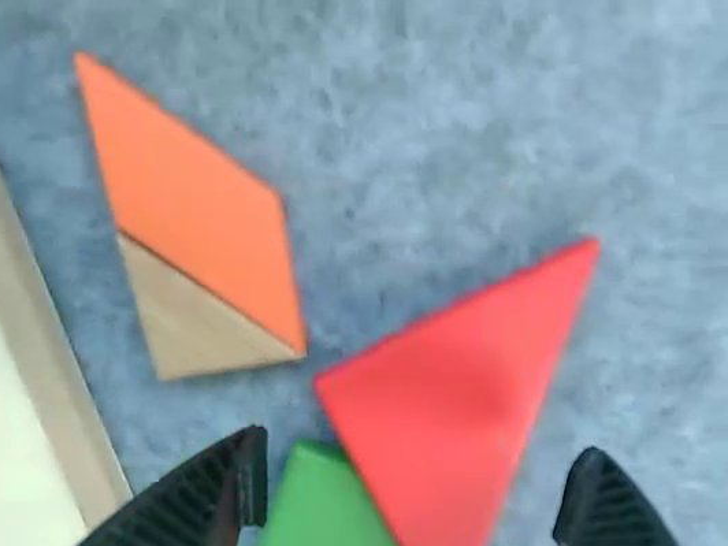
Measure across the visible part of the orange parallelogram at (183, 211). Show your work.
Physical span ≈ 2.5 cm
Edges: (155, 250), (225, 156)
Span in pixels = sqrt((225 - 155)^2 + (250 - 156)^2) = 117 px
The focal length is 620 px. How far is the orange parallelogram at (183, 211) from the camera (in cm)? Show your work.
Distance from the camera = focal length * physical span / span in pixels = 620 * 2.5 / 117 = 13.2 cm
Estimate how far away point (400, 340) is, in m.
0.13
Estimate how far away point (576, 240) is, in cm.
13.4
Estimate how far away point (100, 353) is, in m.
0.15
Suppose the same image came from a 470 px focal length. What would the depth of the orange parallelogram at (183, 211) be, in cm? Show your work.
Distance from the camera = focal length * physical span / span in pixels = 470 * 2.5 / 117 = 10.0 cm
